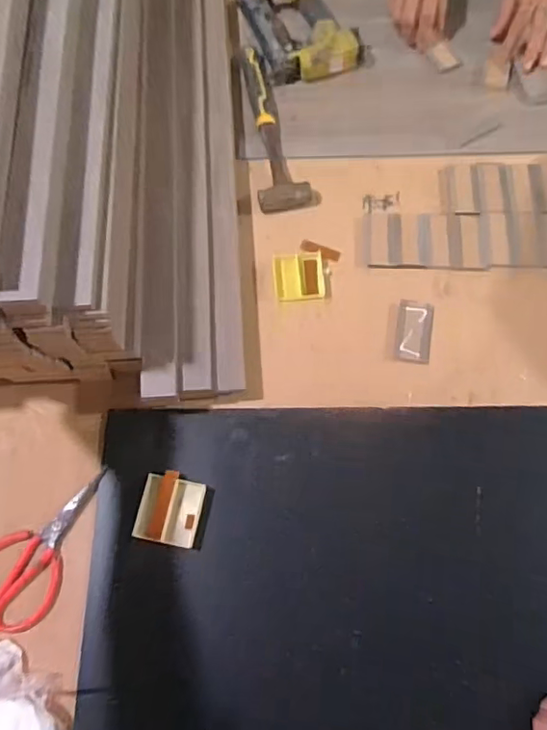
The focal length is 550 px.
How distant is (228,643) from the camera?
59.6 cm

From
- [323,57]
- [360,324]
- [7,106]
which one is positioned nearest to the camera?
[7,106]

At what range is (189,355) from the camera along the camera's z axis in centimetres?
63.5

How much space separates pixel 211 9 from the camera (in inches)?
32.22

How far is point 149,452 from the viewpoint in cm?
63.7

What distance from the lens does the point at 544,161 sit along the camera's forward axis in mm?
749

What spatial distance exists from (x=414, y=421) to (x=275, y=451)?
0.560 feet

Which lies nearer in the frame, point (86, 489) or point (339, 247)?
point (86, 489)

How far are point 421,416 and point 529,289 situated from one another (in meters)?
0.225

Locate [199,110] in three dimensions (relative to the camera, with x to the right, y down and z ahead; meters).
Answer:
(-0.102, -0.351, 0.752)

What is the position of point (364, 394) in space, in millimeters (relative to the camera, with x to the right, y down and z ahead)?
(109, 35, 653)

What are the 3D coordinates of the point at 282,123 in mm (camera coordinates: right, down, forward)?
(13, -353, 800)

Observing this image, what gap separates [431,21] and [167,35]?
0.382 meters

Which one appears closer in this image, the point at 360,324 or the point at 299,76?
the point at 360,324

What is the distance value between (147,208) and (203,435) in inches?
11.32

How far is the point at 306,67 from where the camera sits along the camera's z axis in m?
0.791

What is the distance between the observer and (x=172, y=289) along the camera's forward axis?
0.653 meters

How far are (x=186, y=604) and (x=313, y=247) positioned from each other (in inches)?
18.27

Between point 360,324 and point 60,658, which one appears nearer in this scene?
point 60,658

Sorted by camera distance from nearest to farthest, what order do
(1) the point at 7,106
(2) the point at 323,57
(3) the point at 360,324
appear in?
(1) the point at 7,106
(3) the point at 360,324
(2) the point at 323,57

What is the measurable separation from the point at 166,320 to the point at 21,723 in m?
0.427

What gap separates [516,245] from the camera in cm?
72.1

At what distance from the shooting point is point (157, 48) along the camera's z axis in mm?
757
